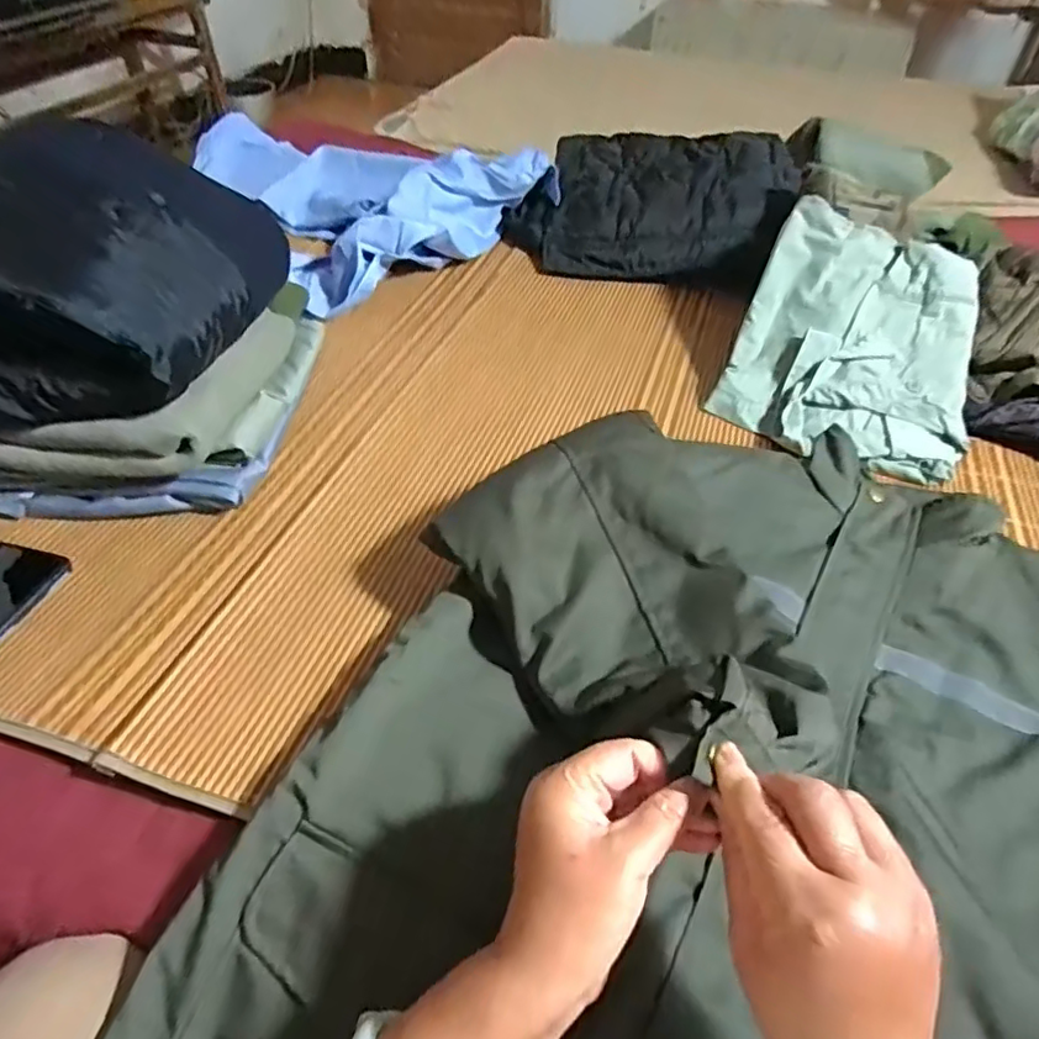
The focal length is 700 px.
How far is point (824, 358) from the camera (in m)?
0.763
